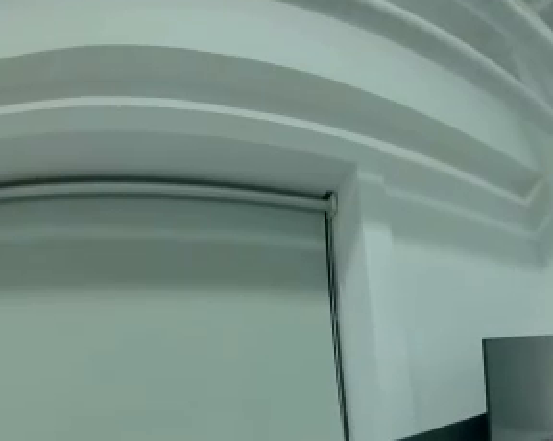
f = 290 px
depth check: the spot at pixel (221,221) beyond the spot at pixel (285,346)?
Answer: yes
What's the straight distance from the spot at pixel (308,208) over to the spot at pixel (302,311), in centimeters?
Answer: 36 centimetres
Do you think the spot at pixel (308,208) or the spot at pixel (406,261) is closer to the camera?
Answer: the spot at pixel (406,261)
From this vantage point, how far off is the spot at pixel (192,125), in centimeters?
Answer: 84 centimetres
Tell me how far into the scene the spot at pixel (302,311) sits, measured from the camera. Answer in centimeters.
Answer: 86 centimetres
